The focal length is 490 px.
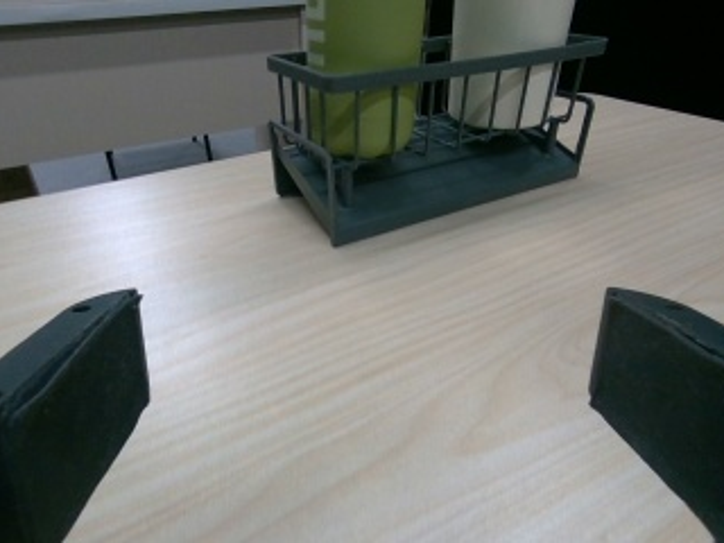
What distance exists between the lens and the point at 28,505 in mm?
58

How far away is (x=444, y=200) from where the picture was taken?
0.344m

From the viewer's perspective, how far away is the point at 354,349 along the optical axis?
0.232 m

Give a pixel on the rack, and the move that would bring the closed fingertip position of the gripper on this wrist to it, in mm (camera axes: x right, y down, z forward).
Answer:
(440, 179), offset (53, -73, 244)

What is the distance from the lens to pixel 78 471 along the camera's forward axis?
7.0 centimetres

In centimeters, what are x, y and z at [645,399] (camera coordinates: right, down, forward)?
(4.8, 2.2, 8.5)

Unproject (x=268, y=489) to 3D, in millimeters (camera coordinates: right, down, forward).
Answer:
(-33, 76, 170)

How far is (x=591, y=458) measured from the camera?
0.605 feet

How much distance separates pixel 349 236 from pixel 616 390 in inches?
9.14

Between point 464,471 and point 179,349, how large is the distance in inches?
5.46

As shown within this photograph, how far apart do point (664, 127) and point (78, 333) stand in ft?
2.002

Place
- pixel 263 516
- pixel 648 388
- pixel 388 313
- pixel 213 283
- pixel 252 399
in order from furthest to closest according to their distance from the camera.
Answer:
1. pixel 213 283
2. pixel 388 313
3. pixel 252 399
4. pixel 263 516
5. pixel 648 388

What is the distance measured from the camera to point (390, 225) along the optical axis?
32.7cm

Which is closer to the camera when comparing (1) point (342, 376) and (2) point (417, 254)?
(1) point (342, 376)

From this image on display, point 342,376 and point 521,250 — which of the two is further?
point 521,250

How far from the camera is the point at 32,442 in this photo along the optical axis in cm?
5.9

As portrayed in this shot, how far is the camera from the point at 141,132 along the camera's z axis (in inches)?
57.52

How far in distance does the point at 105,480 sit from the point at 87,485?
0.118m
